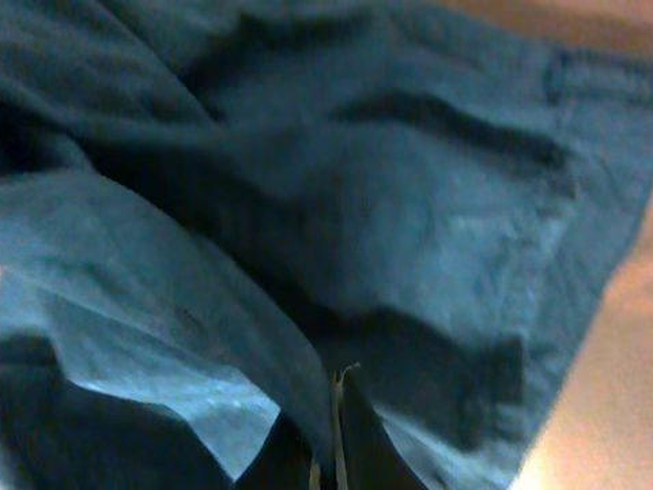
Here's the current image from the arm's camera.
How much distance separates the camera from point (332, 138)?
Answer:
20.9 centimetres
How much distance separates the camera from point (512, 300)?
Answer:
21.5 centimetres
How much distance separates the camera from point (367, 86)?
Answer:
20.1 centimetres
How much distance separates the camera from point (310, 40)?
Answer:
19.6 centimetres
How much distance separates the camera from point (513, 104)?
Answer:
19.2 centimetres
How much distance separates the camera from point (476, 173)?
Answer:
20.3 centimetres
